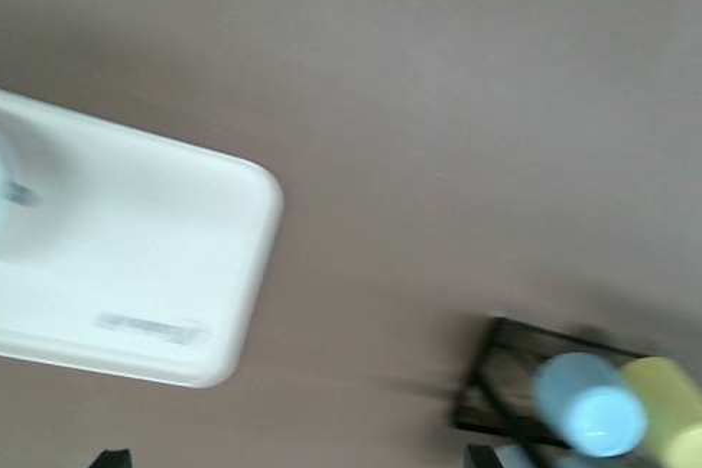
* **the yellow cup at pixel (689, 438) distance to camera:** 18 inches
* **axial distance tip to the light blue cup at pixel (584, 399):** 11 inches
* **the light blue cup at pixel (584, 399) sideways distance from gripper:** 8 inches to the right
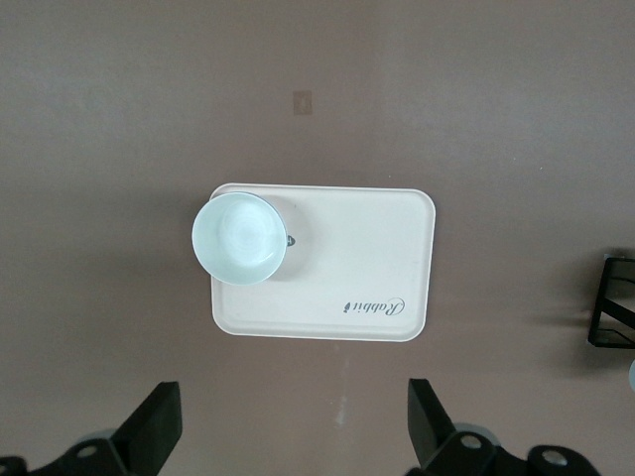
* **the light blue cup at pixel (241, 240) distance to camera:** 21 inches
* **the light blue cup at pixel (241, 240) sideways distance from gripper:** 4 inches to the left
